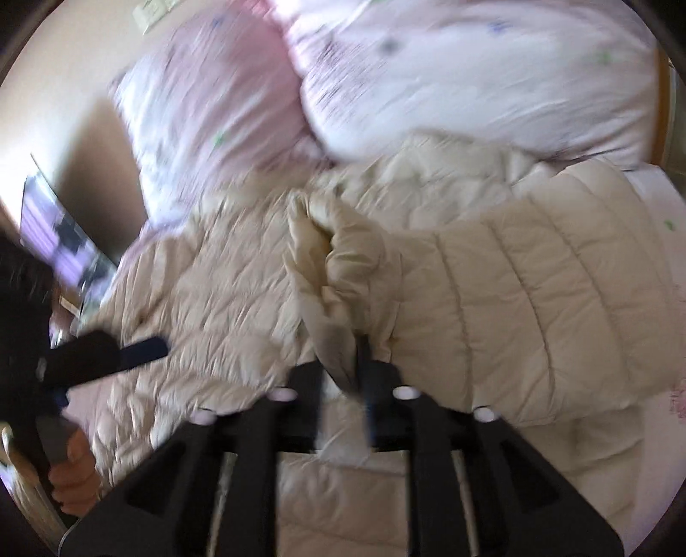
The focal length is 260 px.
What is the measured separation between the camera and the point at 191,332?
8.42 inches

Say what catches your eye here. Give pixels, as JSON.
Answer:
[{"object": "bunched cuff", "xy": [330, 257]}]

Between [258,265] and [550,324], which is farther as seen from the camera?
[258,265]

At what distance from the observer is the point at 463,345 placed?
0.448 feet

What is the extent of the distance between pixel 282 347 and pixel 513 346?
0.147 metres

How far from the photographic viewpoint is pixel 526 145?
22.4cm

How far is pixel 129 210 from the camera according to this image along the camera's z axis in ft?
2.067

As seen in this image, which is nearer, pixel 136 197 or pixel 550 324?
pixel 550 324

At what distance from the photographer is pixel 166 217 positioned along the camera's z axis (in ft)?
1.428

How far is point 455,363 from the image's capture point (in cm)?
13.2

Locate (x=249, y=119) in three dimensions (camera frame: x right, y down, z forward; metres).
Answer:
(-0.131, -0.231, 0.315)

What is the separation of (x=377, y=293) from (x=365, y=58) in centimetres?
26.1

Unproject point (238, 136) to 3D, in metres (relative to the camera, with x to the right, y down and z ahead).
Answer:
(-0.149, -0.207, 0.325)

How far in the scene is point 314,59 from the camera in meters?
0.237

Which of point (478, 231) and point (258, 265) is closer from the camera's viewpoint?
point (478, 231)

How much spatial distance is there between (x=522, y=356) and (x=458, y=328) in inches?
1.72

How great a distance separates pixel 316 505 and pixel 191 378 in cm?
13.7

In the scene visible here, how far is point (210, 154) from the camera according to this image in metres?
0.335
